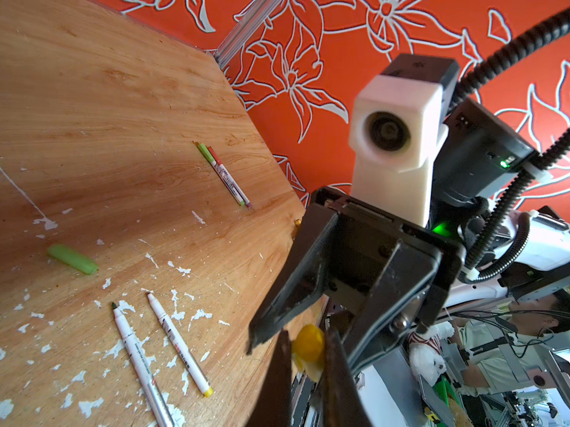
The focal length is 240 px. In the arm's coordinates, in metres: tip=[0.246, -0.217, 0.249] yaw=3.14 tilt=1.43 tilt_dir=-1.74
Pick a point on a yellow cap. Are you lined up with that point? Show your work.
Yellow cap: pixel (309, 349)
Going straight down, the gripper lands: below the image
Error right in the image ≈ -0.007 m
Error up in the image ≈ -0.006 m (measured in the arm's xy plane; from this camera angle, the point appears above the landing spot)
Image right, in the arm's axes = (cos(yaw), sin(yaw)) = (cos(3.14), sin(3.14)) = (-1.000, 0.002)
Image up, in the arm's axes = (-sin(yaw), cos(yaw)) = (-0.002, -1.000)
Move = error right × image right + error up × image up = -0.007 × (-1.000, 0.002) + (-0.006) × (-0.002, -1.000) = (0.007, 0.006) m
Goal = tip + move = (0.246, -0.217) + (0.007, 0.006) = (0.253, -0.211) m
Length of the move = √(0.007² + 0.006²) = 0.009 m
Lined up (within 0.02 m)? 0.009 < 0.02, so yes
